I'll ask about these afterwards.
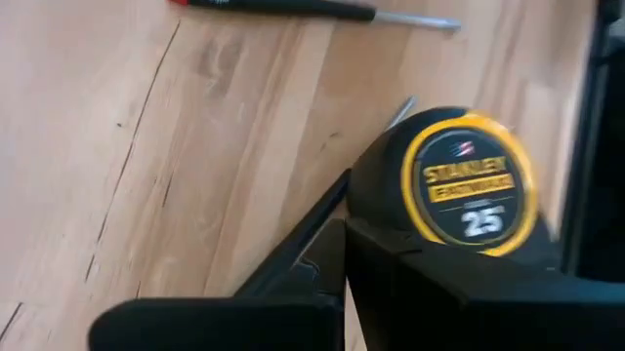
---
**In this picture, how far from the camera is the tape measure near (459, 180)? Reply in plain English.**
120 mm, roughly.

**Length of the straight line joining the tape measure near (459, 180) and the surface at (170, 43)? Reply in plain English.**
About 152 mm apart.

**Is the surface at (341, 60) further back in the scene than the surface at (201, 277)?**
yep

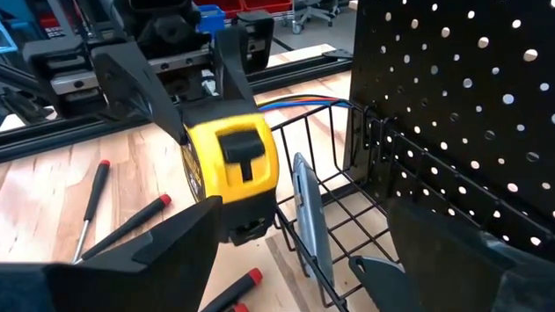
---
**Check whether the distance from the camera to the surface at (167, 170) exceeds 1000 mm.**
nope

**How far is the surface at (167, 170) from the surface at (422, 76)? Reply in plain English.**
I'd say 362 mm.

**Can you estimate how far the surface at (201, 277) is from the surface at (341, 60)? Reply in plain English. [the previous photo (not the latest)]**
About 143 mm.

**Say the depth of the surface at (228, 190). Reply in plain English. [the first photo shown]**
164 mm, roughly.

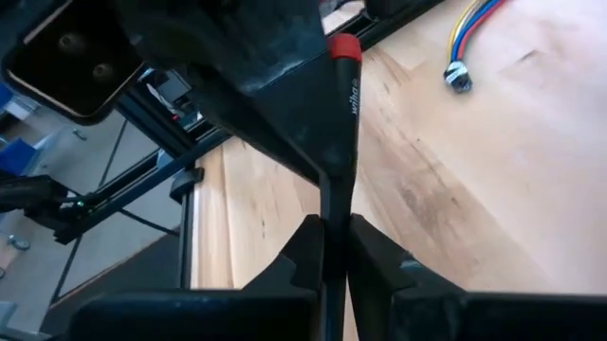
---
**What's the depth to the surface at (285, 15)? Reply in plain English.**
I'd say 95 mm.

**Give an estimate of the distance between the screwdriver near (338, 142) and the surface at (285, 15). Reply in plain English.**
I'd say 43 mm.

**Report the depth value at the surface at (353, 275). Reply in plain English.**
The camera is 85 mm from the surface at (353, 275).

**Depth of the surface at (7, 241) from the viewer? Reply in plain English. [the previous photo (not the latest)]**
348 mm from the camera.

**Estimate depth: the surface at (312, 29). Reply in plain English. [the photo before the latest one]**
Looks like 3408 mm.

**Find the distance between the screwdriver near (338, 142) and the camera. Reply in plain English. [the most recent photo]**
It's 97 mm away.

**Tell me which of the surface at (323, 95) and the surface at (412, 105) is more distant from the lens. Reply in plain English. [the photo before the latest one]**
The surface at (323, 95) is the farther one.

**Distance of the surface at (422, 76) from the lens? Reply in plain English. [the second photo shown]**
It's 210 mm away.

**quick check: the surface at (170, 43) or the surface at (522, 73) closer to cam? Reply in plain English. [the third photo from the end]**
Should be the surface at (170, 43).

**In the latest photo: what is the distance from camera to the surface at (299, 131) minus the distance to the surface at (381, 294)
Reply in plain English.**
Around 32 mm deeper.

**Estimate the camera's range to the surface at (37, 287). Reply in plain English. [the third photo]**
Estimated at 2062 mm.

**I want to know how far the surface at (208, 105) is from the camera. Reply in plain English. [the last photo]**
I'd say 131 mm.

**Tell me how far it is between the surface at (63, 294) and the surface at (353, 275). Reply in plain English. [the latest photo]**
2445 mm

